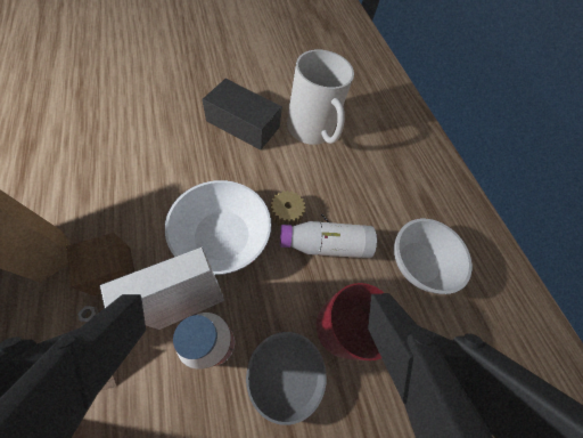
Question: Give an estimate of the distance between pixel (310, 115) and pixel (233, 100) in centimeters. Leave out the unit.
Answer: 12.3

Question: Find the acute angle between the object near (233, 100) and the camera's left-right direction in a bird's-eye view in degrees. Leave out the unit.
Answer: 29

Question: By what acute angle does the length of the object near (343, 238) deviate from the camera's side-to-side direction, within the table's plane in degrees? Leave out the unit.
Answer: 1

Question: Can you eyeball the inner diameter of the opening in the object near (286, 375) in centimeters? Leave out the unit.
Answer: 8.1

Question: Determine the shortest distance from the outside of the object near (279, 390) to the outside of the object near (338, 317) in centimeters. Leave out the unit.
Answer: 1.1

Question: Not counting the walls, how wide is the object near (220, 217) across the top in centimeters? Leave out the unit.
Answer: 12.3

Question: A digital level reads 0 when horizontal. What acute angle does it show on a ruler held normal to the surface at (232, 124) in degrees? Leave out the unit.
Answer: 0

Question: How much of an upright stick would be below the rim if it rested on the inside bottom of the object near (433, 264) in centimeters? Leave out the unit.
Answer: 3.5

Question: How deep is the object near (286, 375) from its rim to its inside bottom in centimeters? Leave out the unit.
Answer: 2.3

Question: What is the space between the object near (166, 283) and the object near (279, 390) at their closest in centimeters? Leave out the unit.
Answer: 6.7

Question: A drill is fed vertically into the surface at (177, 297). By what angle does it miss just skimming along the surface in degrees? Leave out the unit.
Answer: 0

